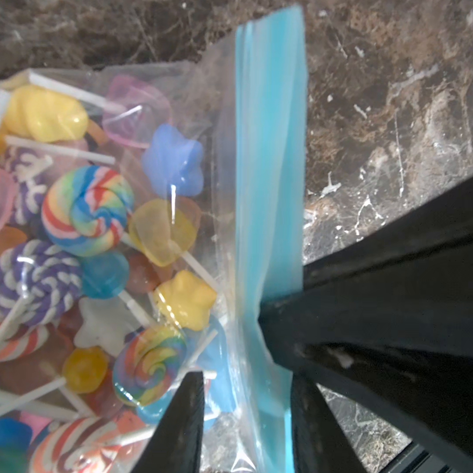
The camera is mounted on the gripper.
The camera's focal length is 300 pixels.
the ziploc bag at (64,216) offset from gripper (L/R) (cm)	left 6
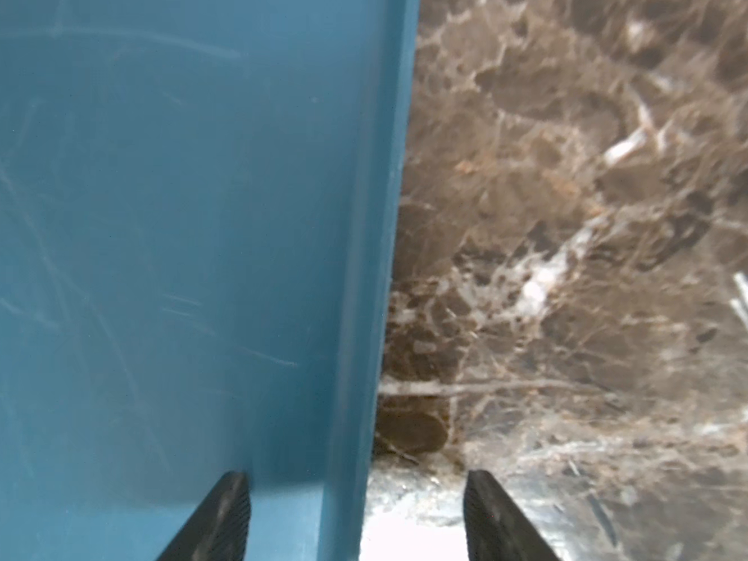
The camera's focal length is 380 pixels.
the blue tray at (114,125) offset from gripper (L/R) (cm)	left 6
